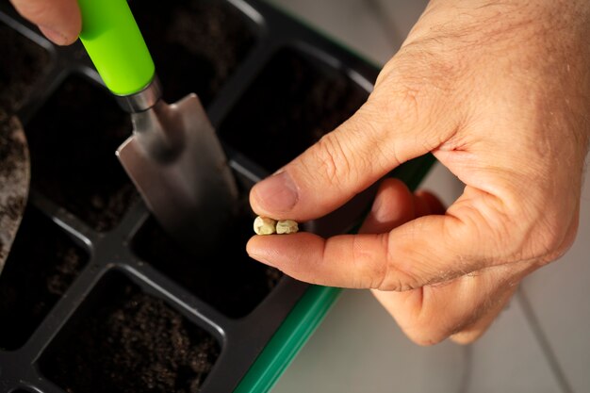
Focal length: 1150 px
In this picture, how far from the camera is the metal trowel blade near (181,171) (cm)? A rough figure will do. 50 centimeters
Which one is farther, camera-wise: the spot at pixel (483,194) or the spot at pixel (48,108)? the spot at pixel (48,108)
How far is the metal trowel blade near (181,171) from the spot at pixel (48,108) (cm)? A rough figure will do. 8 centimeters
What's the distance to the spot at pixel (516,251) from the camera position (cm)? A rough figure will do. 44 centimeters
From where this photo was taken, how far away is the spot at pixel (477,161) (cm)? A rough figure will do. 44 centimeters
